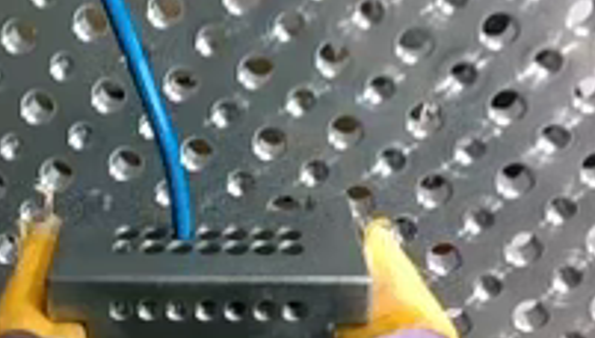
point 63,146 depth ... 9.3 inches
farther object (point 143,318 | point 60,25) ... Point 60,25
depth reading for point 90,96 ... 9.1 inches
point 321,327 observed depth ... 4.5 inches
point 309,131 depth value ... 9.3 inches
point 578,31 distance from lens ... 8.9 inches
